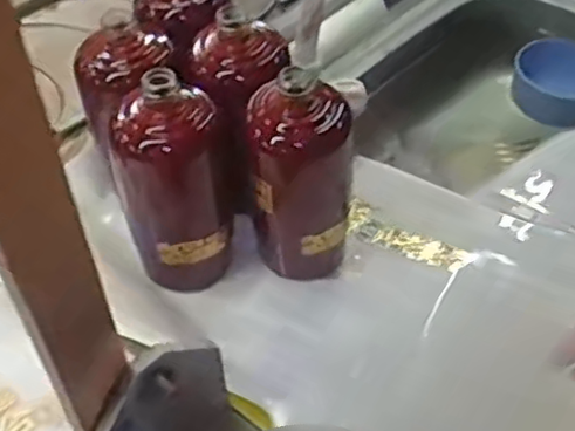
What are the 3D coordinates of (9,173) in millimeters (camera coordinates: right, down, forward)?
(-111, -17, 318)

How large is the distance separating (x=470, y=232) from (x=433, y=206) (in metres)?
0.04

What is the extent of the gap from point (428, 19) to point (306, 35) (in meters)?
0.34

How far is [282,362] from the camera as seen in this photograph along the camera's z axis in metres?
0.62

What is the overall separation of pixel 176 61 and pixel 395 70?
0.48 metres

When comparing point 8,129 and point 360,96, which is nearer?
point 8,129

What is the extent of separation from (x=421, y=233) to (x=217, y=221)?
20.1 cm

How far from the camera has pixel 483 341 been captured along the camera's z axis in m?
0.61

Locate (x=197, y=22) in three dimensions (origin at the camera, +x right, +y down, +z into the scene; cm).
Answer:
(-7.7, -16.5, 66.9)

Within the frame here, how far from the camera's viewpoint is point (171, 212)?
0.60 m

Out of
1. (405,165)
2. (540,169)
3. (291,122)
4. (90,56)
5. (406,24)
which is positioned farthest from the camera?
(406,24)

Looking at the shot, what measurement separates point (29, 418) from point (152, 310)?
118 mm

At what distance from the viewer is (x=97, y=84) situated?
60.4cm

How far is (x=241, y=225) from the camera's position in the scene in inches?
27.93

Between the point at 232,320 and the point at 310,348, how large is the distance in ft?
0.22

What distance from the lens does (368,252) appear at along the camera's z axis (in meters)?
0.68

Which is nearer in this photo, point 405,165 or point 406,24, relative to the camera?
point 405,165

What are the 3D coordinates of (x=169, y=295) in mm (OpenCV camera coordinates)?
(-98, 66, 648)

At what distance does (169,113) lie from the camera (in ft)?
1.78

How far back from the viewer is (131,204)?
0.61m

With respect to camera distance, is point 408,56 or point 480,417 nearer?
point 480,417

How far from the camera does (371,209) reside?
710 millimetres

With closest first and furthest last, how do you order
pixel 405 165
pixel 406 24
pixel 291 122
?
pixel 291 122
pixel 405 165
pixel 406 24
